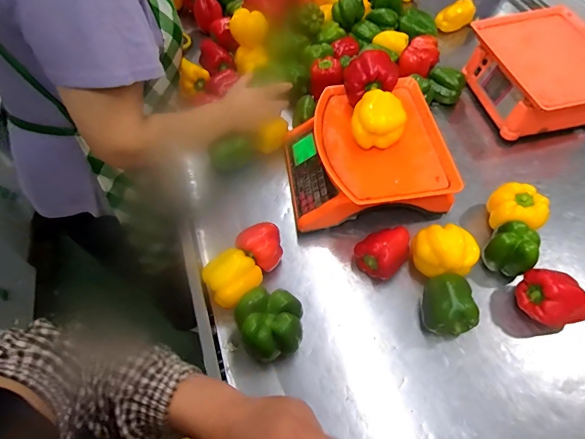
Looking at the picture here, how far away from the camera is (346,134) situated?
71.7 centimetres

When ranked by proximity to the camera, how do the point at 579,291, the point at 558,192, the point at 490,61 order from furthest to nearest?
the point at 490,61 → the point at 558,192 → the point at 579,291

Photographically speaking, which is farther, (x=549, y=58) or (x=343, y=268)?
(x=549, y=58)

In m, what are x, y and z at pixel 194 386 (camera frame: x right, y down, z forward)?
(-0.091, 0.156, 0.353)

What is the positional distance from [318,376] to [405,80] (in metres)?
0.591

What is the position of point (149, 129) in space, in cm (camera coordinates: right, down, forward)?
(-24.8, -15.6, 65.5)

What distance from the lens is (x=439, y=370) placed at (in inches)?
23.53

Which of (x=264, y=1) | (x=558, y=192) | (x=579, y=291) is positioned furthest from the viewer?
(x=264, y=1)

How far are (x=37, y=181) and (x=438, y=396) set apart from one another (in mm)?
824

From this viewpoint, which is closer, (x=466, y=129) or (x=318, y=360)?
(x=318, y=360)

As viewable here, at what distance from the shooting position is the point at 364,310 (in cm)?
65.3

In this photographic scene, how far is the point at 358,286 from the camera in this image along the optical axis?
67.9 cm

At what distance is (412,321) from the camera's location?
2.097 ft

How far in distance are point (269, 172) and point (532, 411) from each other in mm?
614

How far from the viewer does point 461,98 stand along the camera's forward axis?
3.099 feet

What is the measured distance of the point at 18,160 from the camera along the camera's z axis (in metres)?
0.744

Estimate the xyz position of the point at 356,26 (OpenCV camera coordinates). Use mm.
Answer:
(173, -518, 1013)

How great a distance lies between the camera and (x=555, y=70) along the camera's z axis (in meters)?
0.798

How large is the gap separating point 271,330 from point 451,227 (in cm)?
33.9

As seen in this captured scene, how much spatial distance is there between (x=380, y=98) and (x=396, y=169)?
0.126 m

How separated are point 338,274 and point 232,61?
65.4 cm

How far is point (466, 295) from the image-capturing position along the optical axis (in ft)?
1.935

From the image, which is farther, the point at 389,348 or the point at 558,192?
the point at 558,192
